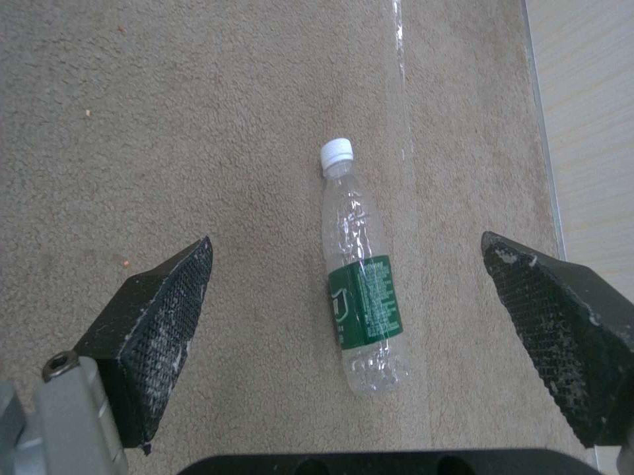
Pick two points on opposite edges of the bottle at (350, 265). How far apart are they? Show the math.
Real span ≈ 5.4 cm
Edge pixels: (327, 270), (388, 259)
Apparent span = √((388 − 327)² + (270 − 259)²) = 62 px
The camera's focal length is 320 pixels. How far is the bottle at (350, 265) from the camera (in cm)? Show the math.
Distance from the camera = focal length × real span / apparent span = 320 × 5.4 / 62 = 27.9 cm
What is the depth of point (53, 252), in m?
0.200
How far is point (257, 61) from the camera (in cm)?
30.1
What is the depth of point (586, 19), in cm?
61.6
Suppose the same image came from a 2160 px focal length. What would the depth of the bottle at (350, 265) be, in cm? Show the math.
Distance from the camera = focal length × real span / apparent span = 2160 × 5.4 / 62 = 188.1 cm
